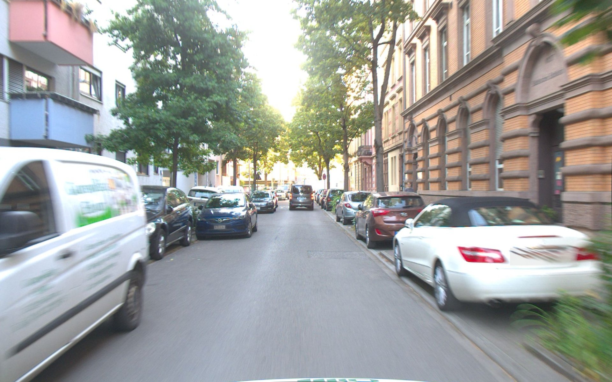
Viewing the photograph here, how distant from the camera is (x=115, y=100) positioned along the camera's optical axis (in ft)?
75.4

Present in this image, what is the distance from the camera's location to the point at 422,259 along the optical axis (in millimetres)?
7777

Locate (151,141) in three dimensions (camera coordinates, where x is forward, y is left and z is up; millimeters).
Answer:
(18778, 5805, 1629)

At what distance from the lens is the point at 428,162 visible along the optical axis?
27993 mm

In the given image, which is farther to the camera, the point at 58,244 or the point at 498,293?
the point at 498,293

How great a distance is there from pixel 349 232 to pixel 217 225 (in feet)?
17.2

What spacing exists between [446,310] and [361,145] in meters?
50.2

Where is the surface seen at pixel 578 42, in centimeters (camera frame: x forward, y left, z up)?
(420, -218, 113)

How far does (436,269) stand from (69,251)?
15.5 feet

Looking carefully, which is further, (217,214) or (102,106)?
(102,106)

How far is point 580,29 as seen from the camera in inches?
162

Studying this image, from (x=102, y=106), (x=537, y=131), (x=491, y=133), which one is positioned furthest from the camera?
(x=102, y=106)

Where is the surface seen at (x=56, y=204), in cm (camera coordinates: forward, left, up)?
(399, 197, -12)

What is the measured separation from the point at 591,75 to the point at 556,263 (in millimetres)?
7617

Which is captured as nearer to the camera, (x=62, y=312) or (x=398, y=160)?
(x=62, y=312)

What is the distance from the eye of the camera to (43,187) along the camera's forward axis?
4.01 meters

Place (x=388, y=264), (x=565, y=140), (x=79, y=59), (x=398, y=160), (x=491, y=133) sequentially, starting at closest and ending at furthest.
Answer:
1. (x=388, y=264)
2. (x=565, y=140)
3. (x=79, y=59)
4. (x=491, y=133)
5. (x=398, y=160)

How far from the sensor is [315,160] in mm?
67705

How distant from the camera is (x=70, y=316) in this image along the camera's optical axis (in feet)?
13.0

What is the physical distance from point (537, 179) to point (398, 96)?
2077 cm

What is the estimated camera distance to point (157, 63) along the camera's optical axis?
60.2ft

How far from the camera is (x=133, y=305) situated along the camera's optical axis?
5.64m

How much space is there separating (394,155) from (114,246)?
3252 cm
